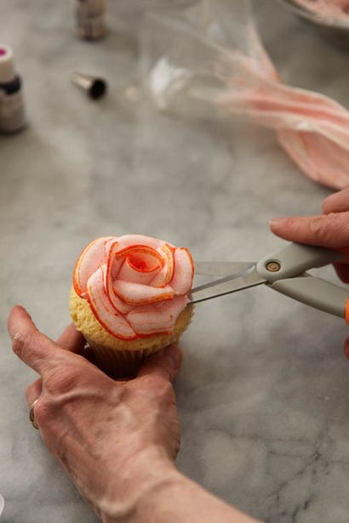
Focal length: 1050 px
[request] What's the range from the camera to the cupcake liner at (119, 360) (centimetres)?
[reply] 59.1
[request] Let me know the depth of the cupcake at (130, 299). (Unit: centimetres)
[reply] 55.6
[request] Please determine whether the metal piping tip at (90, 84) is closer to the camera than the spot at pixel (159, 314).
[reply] no
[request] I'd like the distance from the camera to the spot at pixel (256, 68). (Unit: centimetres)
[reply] 78.1
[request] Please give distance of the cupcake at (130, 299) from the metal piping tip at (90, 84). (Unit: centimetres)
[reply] 28.8
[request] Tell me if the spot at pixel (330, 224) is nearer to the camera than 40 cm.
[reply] no
